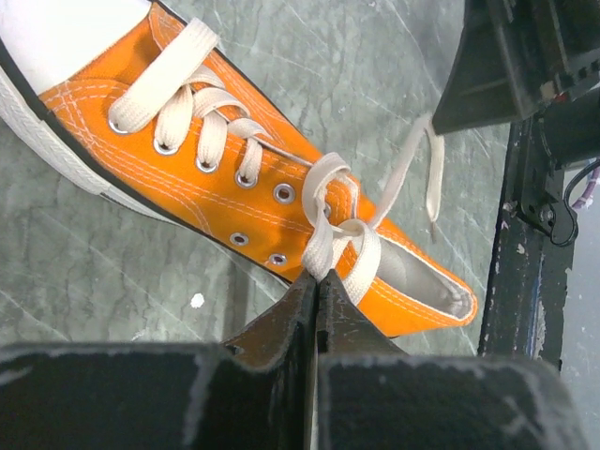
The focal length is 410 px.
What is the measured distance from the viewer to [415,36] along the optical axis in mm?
315

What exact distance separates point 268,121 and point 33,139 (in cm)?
9.4

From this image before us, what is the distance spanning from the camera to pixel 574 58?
0.20 m

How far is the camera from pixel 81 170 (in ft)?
0.54

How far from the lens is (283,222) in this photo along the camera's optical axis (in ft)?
0.59

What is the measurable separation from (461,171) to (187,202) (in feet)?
0.78

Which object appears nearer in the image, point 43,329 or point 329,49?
point 43,329

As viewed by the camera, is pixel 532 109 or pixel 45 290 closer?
pixel 45 290

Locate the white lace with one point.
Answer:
[367,258]

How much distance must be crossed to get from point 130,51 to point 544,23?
200mm

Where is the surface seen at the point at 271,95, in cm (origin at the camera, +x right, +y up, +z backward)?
(-1.6, 7.7, -24.2)

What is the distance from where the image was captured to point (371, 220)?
0.18 metres

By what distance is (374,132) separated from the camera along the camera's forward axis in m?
0.28

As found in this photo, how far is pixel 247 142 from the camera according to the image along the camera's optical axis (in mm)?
171

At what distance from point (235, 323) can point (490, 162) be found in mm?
264

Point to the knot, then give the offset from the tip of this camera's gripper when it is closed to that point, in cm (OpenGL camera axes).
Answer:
(345, 229), offset (1.0, 1.7, -1.2)

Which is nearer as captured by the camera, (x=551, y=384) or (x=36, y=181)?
(x=551, y=384)

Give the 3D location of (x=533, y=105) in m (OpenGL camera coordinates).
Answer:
(0.134, 0.069, -0.220)

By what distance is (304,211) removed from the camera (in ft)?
0.59
